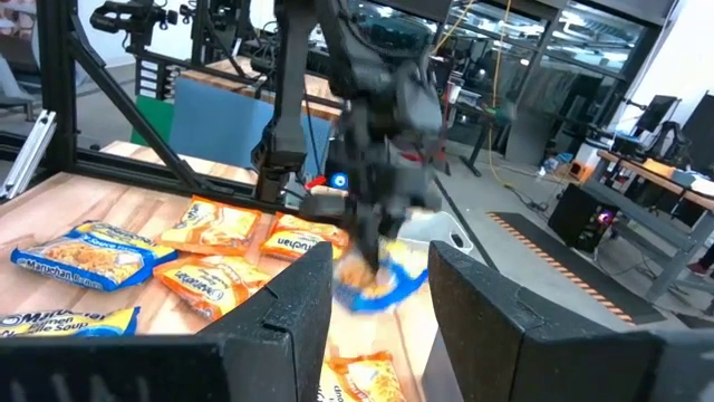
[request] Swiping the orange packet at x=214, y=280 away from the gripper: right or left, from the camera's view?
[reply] Left.
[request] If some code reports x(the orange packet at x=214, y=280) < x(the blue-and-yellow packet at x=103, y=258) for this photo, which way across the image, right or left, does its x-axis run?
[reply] Left.
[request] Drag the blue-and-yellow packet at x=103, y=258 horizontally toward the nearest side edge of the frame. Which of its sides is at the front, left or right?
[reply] Left.
